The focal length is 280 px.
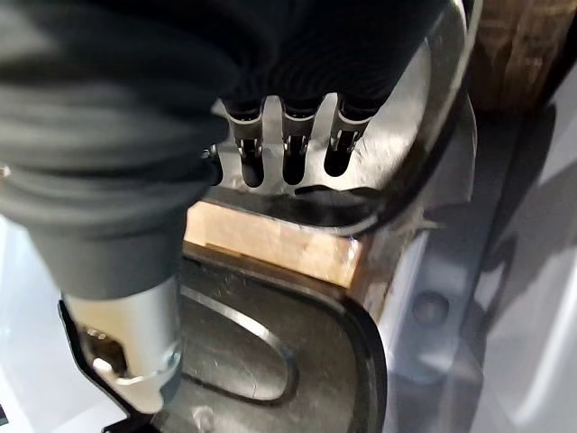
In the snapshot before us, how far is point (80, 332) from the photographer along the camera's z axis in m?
0.061

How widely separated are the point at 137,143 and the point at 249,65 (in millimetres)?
30

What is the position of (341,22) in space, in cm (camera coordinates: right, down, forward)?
(1.3, -4.2, 5.8)

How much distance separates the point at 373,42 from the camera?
0.064 m

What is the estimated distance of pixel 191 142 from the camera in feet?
0.168

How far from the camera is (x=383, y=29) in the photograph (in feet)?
0.202

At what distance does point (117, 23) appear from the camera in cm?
3.6

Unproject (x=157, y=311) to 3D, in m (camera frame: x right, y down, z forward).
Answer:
(-0.025, 0.017, 0.061)

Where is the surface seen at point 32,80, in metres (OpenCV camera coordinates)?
(-0.032, -0.020, 0.037)

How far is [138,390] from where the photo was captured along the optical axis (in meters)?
0.072

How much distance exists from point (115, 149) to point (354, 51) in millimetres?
56

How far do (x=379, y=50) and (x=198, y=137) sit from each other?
0.048m

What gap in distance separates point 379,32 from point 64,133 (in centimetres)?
6.4

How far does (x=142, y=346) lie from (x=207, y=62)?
0.059m

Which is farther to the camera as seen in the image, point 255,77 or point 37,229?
point 255,77

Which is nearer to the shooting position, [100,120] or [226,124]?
[100,120]

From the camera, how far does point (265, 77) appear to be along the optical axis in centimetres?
7.2

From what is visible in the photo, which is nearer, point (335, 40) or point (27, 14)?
point (27, 14)

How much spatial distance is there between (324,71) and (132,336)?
0.255 feet

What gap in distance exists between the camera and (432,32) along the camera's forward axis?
0.124 metres

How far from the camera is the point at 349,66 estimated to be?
72 mm
